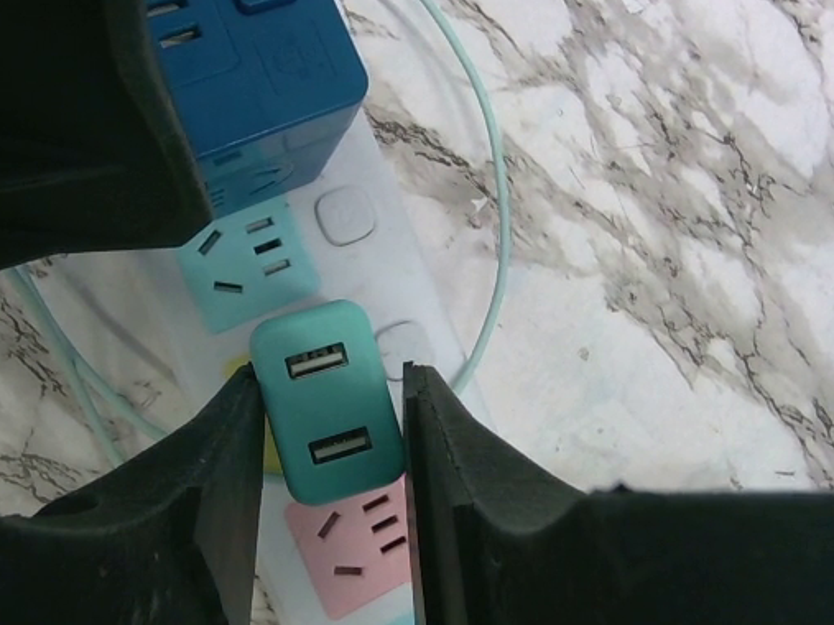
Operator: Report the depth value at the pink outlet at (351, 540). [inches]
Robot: Roughly 7.5 in
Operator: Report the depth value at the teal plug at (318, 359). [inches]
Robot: Roughly 5.2 in
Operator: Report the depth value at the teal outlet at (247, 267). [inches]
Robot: Roughly 7.3 in
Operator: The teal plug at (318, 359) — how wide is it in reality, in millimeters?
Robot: Roughly 24 mm
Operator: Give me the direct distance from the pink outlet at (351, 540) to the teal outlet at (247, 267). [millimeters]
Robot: Roughly 86 mm
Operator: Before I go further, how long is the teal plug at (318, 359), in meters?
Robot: Roughly 0.039 m
